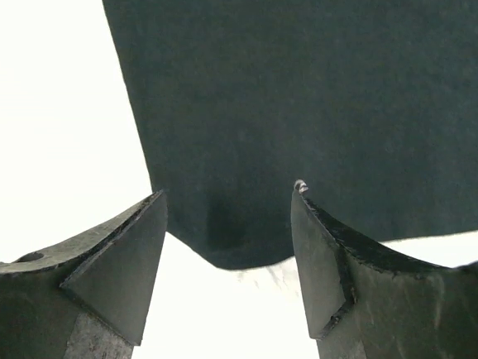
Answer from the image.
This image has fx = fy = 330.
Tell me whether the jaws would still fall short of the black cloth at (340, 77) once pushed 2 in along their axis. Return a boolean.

True

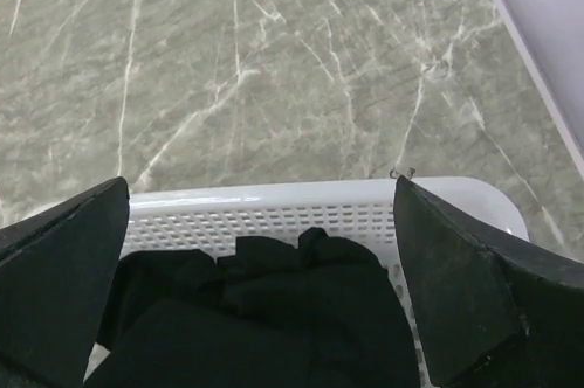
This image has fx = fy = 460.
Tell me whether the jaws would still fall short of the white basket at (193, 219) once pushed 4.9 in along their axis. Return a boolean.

False

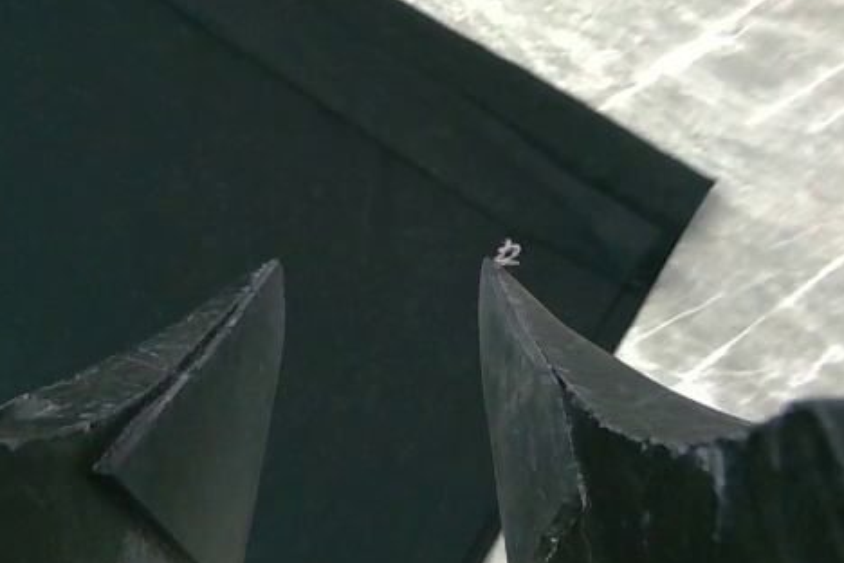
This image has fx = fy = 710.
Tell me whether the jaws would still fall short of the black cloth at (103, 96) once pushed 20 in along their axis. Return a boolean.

False

